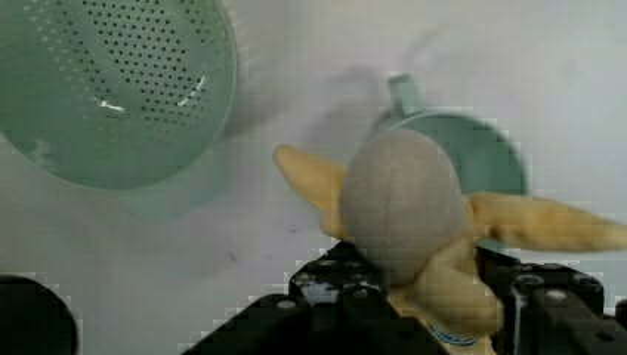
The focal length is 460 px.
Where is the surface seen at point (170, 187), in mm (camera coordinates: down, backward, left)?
(12, -381, 124)

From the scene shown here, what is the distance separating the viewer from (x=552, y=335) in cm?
10.2

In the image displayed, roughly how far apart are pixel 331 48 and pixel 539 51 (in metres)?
0.182

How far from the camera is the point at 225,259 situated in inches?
14.56

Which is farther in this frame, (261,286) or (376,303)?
(261,286)

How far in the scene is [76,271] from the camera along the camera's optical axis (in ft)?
1.202

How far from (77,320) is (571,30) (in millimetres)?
484

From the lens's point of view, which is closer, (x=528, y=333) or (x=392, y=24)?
(x=528, y=333)

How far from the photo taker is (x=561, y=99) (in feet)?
1.296

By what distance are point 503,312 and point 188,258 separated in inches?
11.41

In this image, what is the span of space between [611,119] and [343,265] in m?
0.363

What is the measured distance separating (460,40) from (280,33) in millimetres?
159

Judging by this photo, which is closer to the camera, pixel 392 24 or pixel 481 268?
pixel 481 268

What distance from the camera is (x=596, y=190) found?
1.252 ft

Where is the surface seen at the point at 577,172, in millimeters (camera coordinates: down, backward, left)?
(0, -384, -216)

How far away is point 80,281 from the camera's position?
14.39 inches

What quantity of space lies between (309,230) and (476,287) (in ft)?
0.827

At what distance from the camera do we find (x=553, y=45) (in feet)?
1.323

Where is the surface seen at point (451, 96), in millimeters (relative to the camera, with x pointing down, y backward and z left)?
(-65, -395, -114)

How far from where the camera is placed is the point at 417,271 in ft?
0.453

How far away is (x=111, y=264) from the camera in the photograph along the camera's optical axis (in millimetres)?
369
